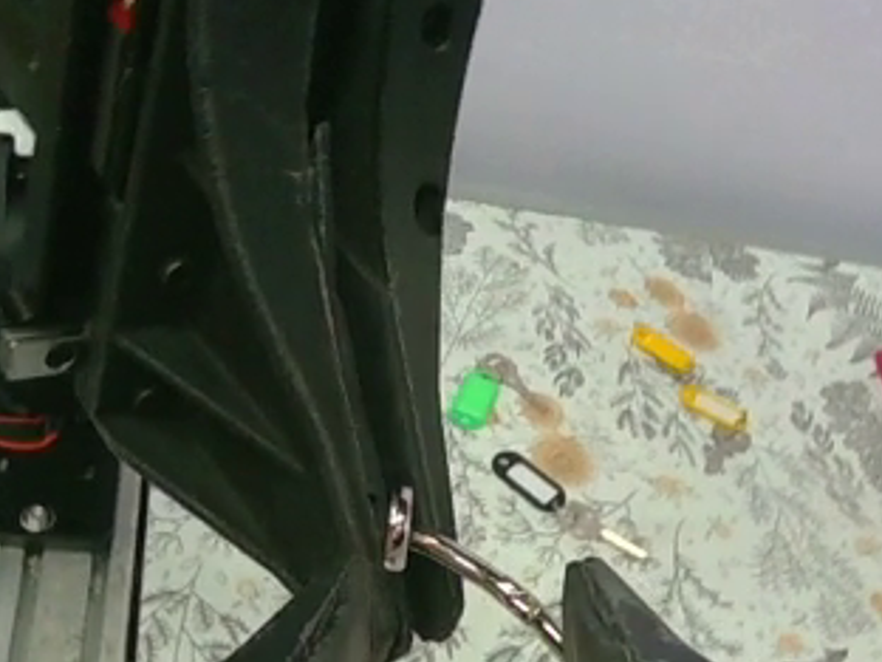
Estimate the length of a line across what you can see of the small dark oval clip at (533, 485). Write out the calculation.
Physical span ~ 4.6 cm
Edge pixels: (498, 457), (560, 506)
Span in pixels = sqrt((560 - 498)**2 + (506 - 457)**2) = 79 px
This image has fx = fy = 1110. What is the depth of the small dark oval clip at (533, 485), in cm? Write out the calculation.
Depth = focal length * physical span / span in pixels = 1110 * 4.6 / 79 = 64.6 cm
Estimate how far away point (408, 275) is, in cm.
20.1
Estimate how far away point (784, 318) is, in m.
0.817
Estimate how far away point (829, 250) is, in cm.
97.5
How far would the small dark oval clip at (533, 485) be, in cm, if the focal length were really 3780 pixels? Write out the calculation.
Depth = focal length * physical span / span in pixels = 3780 * 4.6 / 79 = 220.1 cm
